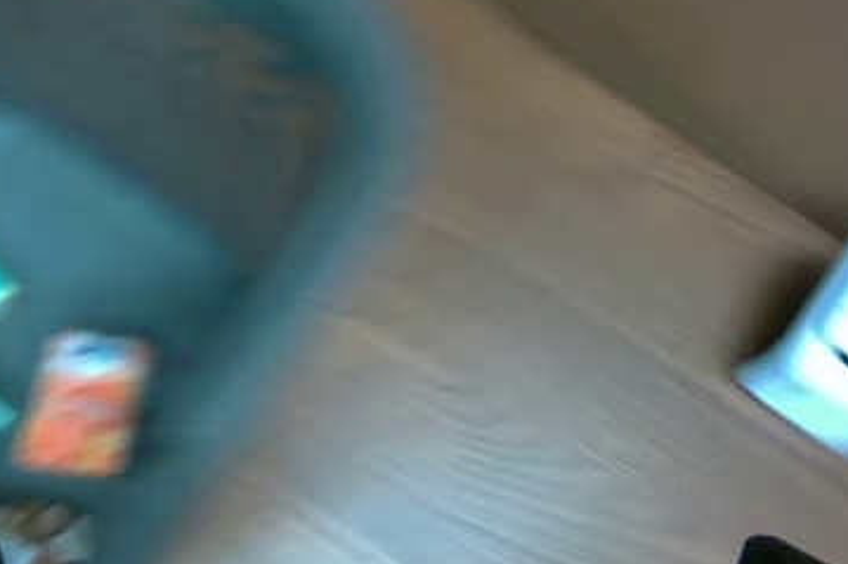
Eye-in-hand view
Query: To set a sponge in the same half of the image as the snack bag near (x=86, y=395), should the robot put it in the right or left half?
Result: left
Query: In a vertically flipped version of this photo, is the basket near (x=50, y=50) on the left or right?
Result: left
